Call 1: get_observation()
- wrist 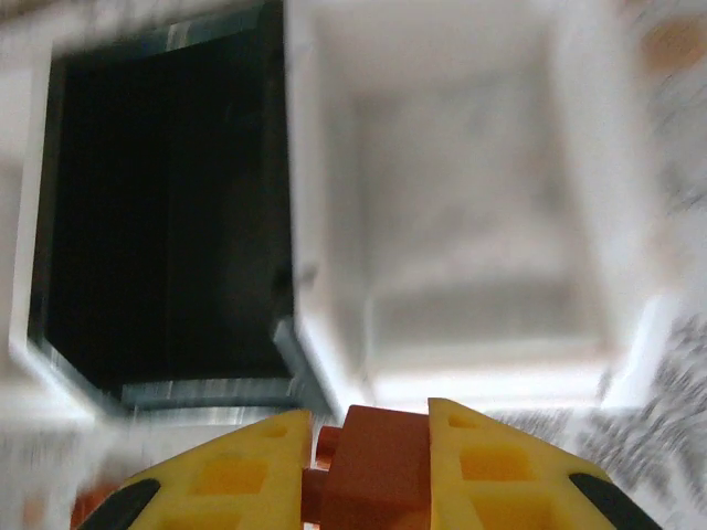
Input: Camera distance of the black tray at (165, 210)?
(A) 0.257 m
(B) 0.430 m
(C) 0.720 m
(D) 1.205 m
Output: (A)
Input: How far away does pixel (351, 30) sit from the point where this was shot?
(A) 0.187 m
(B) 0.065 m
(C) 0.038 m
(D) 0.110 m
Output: (A)
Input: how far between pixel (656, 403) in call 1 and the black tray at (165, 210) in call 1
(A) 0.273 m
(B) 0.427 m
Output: (A)
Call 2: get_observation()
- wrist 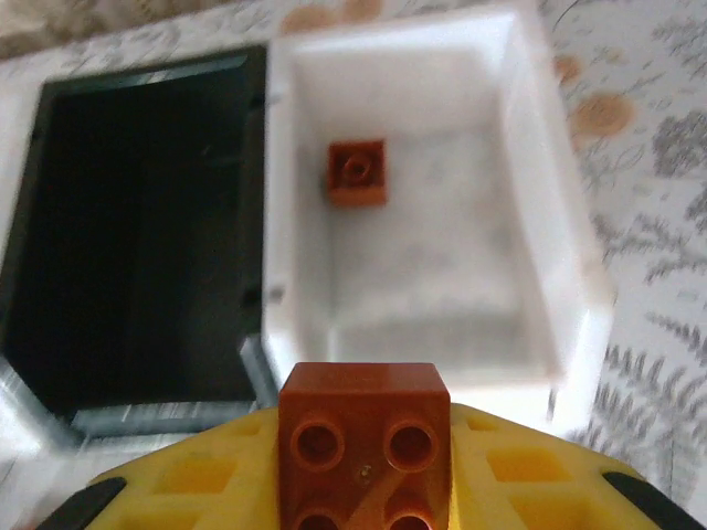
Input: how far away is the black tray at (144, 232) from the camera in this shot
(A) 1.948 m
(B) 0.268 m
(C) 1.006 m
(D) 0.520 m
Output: (B)
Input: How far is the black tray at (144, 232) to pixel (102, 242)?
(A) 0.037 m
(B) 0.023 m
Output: (A)
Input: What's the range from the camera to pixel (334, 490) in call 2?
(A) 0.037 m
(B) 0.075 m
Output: (B)
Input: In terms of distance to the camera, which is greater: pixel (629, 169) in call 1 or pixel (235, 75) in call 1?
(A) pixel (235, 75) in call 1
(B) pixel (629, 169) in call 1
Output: (A)
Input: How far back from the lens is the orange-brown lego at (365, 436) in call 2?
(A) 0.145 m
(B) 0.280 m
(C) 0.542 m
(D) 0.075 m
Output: (D)
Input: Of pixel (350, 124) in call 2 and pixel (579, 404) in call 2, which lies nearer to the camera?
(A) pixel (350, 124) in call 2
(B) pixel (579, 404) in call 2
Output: (B)
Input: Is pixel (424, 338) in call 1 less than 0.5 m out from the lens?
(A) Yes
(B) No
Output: (A)
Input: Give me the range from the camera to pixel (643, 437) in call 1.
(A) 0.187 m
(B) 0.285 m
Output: (A)
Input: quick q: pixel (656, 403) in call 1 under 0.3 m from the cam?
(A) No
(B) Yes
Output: (B)
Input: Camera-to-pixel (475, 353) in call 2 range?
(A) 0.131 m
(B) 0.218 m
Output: (B)
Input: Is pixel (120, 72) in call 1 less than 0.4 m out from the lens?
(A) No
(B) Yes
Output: (B)
